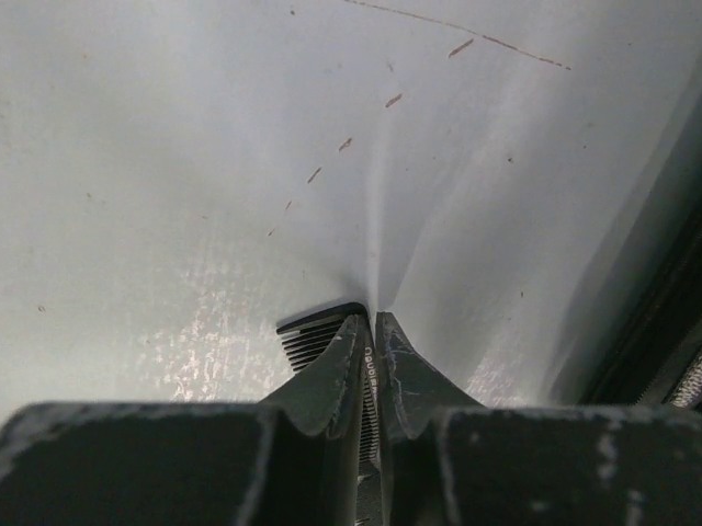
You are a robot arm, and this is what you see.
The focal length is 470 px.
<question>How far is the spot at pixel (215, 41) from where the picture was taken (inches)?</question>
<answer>Estimated at 3.8 inches.</answer>
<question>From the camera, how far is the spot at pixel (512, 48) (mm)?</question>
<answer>Around 110 millimetres.</answer>
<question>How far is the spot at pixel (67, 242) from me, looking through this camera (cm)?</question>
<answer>Somewhere near 11.7 centimetres.</answer>
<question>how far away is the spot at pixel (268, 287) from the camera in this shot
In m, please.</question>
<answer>It's roughly 0.138 metres from the lens.</answer>
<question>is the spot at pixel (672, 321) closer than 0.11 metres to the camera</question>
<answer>no</answer>
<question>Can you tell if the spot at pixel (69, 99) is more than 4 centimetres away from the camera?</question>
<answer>yes</answer>
